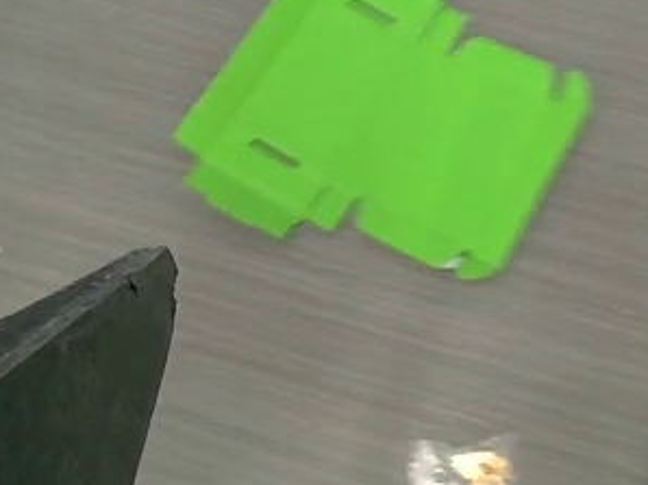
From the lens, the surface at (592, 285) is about 49.8 cm away.
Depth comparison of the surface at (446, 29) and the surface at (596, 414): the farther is the surface at (446, 29).
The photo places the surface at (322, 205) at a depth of 53.5 cm.
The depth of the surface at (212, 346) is 52.3 cm.
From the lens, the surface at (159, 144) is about 56.7 cm away.
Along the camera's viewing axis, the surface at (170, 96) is 57.6 cm out.
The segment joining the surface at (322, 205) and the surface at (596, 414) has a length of 20.5 cm.
